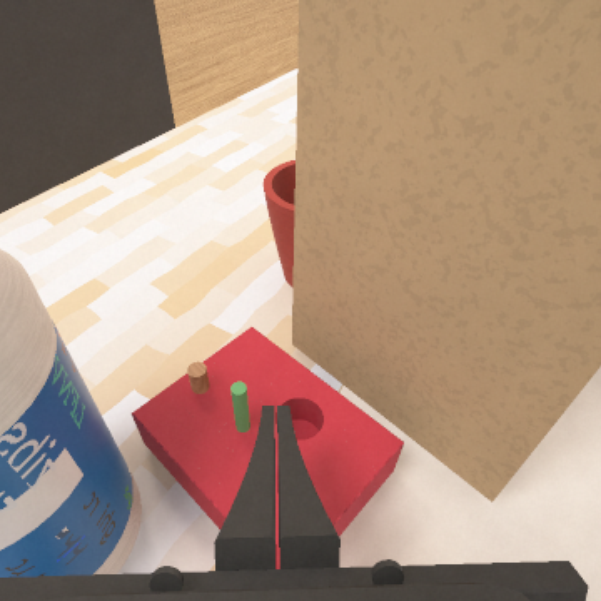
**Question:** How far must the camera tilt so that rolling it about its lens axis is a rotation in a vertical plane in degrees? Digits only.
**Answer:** 44

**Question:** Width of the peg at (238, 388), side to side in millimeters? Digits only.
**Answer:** 5

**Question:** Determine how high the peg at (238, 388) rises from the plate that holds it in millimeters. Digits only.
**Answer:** 25

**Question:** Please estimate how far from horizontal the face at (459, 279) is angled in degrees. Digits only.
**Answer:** 90

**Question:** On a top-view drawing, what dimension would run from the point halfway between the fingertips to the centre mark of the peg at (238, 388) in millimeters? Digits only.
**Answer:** 25

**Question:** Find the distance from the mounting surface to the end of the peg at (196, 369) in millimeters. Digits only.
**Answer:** 11

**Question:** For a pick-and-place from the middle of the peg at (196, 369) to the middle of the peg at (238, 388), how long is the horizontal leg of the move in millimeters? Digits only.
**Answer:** 25

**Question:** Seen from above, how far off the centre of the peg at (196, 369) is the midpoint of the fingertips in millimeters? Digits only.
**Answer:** 50

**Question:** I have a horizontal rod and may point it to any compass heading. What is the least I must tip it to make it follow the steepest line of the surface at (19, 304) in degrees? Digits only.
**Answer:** 63

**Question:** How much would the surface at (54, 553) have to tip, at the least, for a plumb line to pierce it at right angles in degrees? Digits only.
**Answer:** 90

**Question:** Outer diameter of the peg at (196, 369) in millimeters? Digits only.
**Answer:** 7

